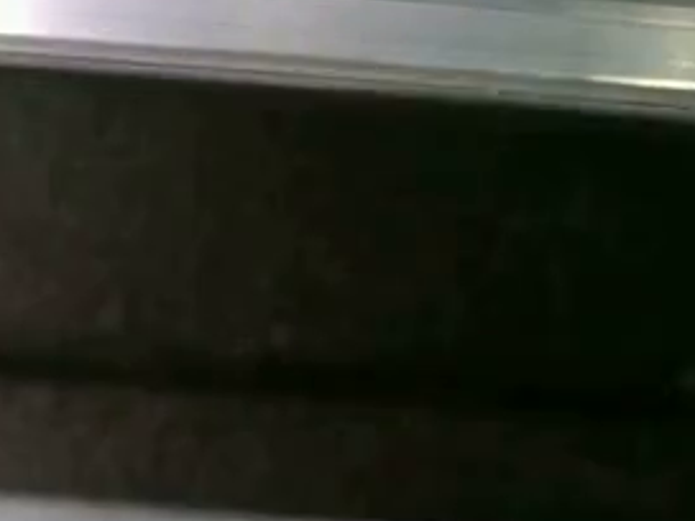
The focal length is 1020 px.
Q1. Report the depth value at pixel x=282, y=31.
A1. 8.4in.

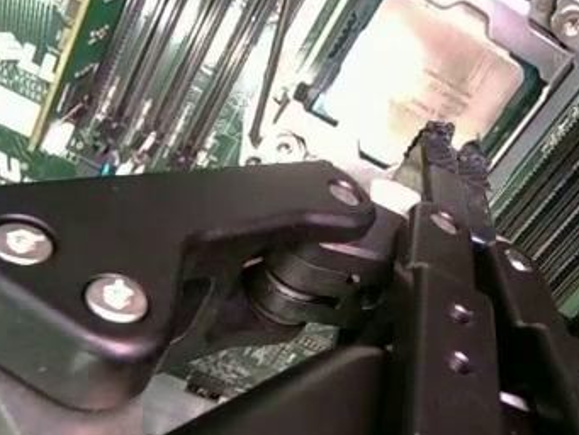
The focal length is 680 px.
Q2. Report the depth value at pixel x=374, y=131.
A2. 7.3in.

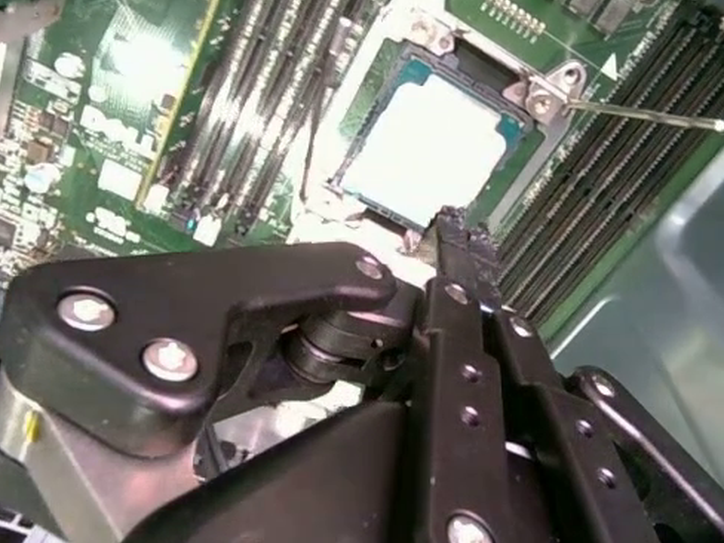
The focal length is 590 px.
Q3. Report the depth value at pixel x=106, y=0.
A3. 7.7in.

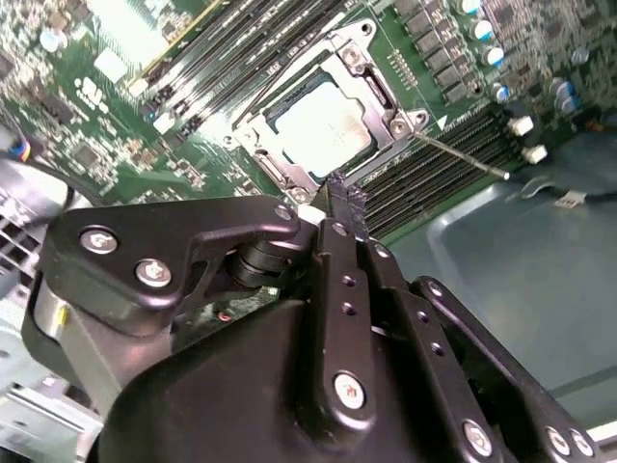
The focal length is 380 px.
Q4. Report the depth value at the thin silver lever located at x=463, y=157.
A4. 8.7in.

